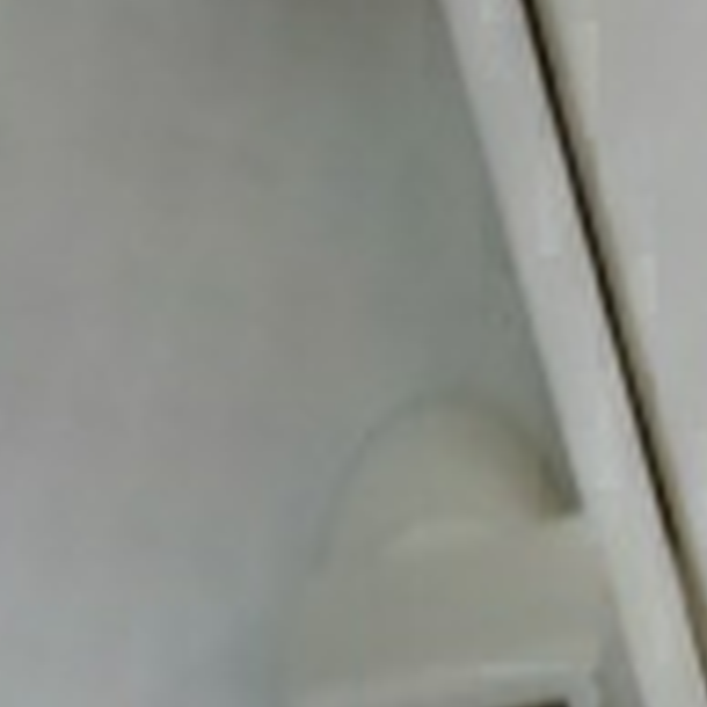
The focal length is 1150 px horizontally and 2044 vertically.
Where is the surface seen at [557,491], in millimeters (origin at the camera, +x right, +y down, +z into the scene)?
(23, 9, 130)

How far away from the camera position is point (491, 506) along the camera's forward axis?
123 millimetres

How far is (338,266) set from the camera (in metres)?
0.136

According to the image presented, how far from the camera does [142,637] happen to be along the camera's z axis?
0.144 metres

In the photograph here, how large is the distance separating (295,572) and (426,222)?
0.029 metres

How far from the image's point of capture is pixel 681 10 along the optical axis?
0.344ft

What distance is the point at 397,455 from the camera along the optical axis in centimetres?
13.3

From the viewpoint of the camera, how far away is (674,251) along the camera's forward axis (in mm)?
108

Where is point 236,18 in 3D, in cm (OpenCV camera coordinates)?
(-1.3, -2.1, 13.3)

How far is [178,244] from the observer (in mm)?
137

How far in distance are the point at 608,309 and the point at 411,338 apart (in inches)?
1.23

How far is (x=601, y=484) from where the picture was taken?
11.1 cm

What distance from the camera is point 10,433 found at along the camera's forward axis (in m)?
0.141

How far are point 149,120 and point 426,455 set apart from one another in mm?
39

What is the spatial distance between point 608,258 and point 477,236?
2.8 centimetres

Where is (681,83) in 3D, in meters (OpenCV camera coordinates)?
(0.030, -0.014, 0.106)

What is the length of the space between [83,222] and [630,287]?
0.212 feet

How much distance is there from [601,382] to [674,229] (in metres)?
0.010
